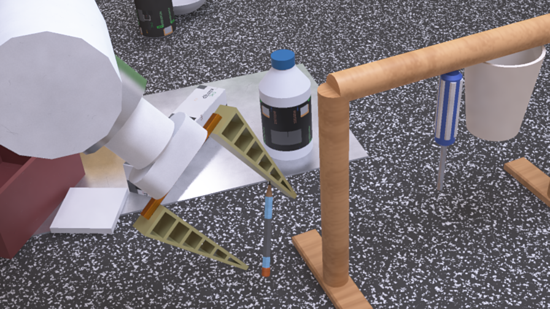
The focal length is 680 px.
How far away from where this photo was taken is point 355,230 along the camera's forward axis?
791 millimetres

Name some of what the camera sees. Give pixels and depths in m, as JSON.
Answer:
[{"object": "screwdriver", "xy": [447, 116], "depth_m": 0.633}, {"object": "pencil", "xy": [267, 232], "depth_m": 0.666}, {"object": "bottle", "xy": [286, 108], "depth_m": 0.856}, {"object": "tile", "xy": [89, 210], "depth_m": 0.833}]

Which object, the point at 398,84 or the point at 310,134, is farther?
the point at 310,134

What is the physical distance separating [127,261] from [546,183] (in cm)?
50.4

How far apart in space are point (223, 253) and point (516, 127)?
1.036ft

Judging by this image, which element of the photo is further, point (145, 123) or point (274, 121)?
point (274, 121)

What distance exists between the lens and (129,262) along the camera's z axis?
772 millimetres

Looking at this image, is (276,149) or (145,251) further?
(276,149)

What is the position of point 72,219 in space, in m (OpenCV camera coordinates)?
(-0.244, 0.079, 0.821)

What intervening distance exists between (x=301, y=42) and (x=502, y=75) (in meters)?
0.588

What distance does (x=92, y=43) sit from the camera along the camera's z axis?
497mm

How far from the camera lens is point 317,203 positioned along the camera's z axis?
0.833 m

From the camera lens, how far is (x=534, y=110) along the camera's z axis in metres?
0.967

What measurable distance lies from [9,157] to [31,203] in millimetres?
152

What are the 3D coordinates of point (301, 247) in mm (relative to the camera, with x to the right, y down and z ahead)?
(30, 104, 756)

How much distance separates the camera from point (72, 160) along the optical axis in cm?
87.3

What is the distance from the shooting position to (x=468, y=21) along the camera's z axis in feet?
3.961

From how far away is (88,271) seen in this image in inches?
30.10
